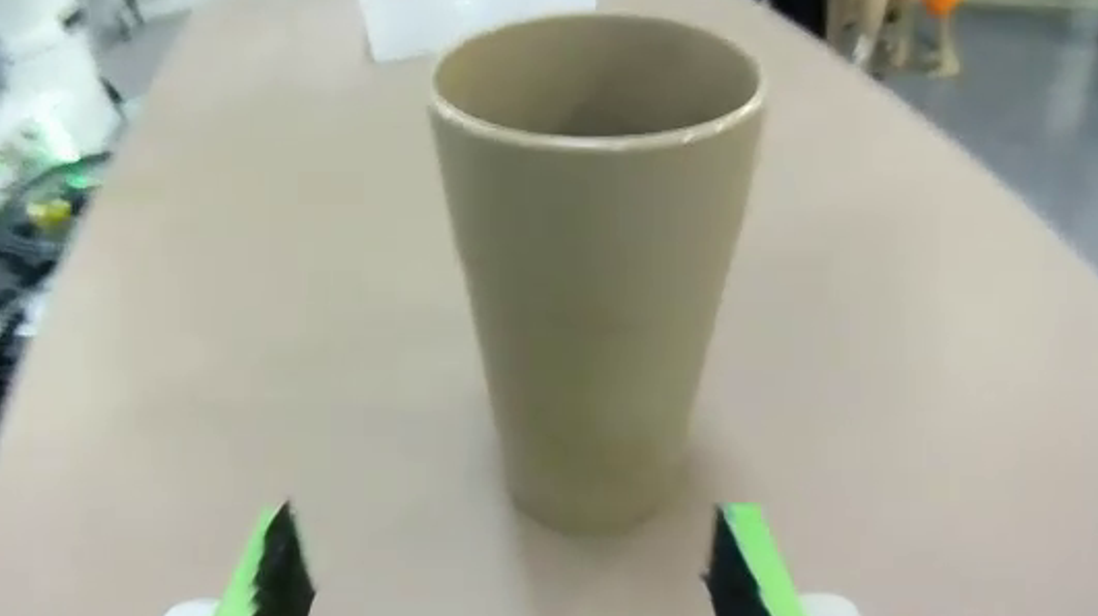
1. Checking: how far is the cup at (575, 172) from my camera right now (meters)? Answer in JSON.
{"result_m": 0.156}
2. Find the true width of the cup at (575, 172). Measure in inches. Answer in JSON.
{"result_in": 2.7}
